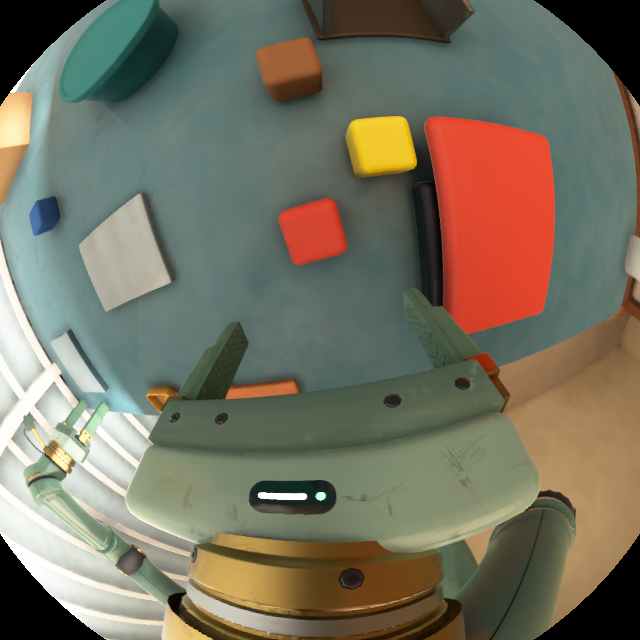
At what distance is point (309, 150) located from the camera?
0.128 m

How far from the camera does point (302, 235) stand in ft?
0.414

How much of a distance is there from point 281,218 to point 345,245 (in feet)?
0.132

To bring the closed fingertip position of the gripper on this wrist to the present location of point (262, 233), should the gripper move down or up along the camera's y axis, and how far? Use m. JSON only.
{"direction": "up", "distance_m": 0.062}

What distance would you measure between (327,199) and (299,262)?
0.041 m

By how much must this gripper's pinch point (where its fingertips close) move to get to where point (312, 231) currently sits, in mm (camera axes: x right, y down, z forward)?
(-5, -49, -28)

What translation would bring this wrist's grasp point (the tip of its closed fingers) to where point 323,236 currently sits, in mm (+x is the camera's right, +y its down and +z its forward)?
(1, -46, -26)

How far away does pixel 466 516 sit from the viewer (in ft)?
0.084

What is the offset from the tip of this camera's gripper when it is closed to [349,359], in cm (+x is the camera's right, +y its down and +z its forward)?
(2.7, 3.8, 6.2)

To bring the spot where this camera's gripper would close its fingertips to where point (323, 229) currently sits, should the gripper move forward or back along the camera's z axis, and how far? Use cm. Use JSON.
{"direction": "back", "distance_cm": 2.9}

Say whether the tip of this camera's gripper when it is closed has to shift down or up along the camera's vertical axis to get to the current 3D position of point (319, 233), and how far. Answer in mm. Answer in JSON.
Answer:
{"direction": "up", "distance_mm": 48}

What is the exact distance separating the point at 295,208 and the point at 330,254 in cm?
3.4

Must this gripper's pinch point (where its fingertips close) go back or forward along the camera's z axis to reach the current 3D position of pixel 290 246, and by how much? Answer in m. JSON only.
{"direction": "back", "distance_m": 0.023}

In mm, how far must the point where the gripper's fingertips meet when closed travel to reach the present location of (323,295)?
35

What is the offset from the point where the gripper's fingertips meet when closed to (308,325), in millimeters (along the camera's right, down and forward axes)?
(-10, 6, 44)

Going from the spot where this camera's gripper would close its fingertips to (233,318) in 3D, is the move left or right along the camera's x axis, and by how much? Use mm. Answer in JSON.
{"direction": "left", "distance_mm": 77}

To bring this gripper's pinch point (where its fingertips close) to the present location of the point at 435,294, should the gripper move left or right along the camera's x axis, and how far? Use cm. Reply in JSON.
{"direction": "right", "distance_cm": 8.3}

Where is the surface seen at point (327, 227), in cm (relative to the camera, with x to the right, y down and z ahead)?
(0.4, -5.2, 12.4)

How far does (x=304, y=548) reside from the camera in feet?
0.083

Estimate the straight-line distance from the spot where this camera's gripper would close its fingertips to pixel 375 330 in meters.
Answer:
0.067
